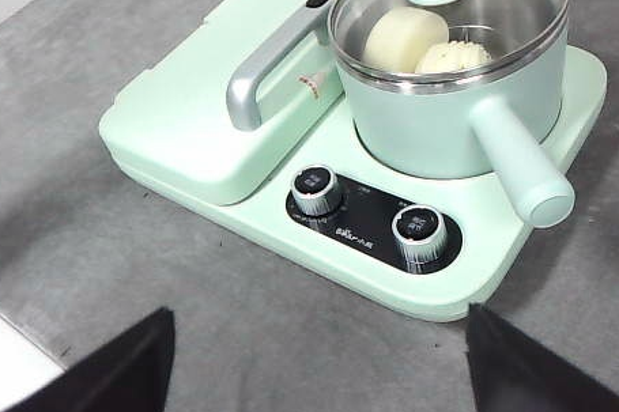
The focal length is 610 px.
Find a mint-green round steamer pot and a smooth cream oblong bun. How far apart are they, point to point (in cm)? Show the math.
Mint-green round steamer pot: at (479, 120), depth ~ 36.9 cm
Smooth cream oblong bun: at (404, 31), depth ~ 43.1 cm
Gap across the image ~ 7.7 cm
Depth gap = 43.1 - 36.9 = 6.2 cm
Distance = sqrt(gap across the image**2 + depth gap**2) = sqrt(7.7**2 + 6.2**2) = 9.9 cm
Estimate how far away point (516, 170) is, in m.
0.331
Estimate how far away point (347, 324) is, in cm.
43.2
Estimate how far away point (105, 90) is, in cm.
70.6
